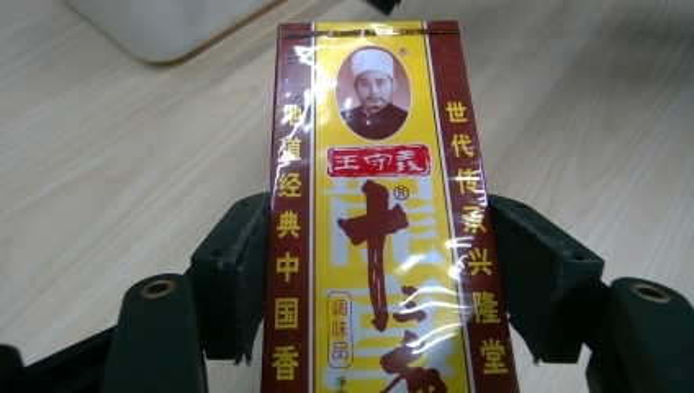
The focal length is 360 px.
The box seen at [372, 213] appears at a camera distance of 8.2cm.
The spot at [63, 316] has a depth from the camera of 13.9cm.
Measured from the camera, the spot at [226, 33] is 22.3cm away.
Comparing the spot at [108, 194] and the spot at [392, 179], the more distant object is the spot at [108, 194].
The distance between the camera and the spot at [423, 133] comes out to 8.9cm.
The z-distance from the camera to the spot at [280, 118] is 9.1cm.
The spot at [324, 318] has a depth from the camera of 7.4cm.
